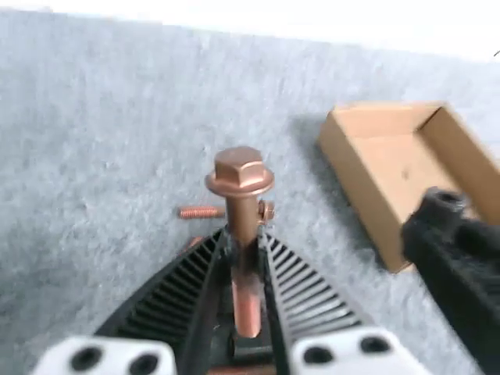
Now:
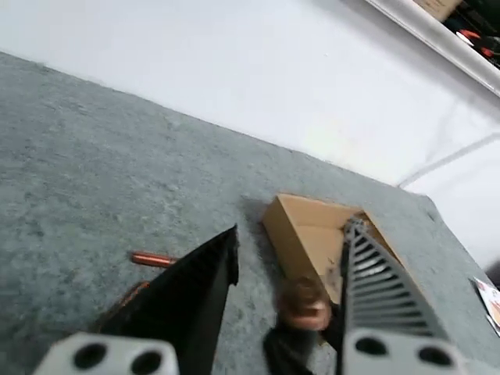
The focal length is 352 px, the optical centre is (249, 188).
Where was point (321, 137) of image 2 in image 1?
[384, 19]
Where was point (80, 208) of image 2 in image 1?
[118, 170]
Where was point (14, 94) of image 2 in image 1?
[28, 57]
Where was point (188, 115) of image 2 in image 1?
[218, 30]
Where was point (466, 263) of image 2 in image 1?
out of view
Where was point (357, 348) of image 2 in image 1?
on the gripper
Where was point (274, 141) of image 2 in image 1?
[325, 36]
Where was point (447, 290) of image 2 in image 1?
out of view
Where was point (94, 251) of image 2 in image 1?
[139, 215]
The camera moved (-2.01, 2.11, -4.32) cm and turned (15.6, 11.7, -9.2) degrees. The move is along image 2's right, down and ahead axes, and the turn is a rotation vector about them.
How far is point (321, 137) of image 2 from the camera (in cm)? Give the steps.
Same point in image 1: (384, 19)
Lens distortion: small
With the camera's turn undone = (384, 19) rotated by (-15.6, -11.7, 9.2) degrees = (314, 146)
Disparity in y = 146 − 137 = 9 px, too small to triangulate
Estimated depth ≈ 59.1 cm
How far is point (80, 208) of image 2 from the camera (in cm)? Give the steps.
Same point in image 1: (118, 170)
Lens distortion: small
With the camera's turn undone = (118, 170) rotated by (-15.6, -11.7, 9.2) degrees = (22, 240)
Disparity in x = 22 − 80 = -58 px
Pixels from centre = 22 − 249 = -227 px
Depth = (focal length × move right − pixels from centre × move ahead) ÷ disparity = (352 × (-2.01) − (-227) × (-4.32)) ÷ (-58) = (-707.52 − 980.64) ÷ (-58) = -1688.16 ÷ (-58) = 29.1 cm
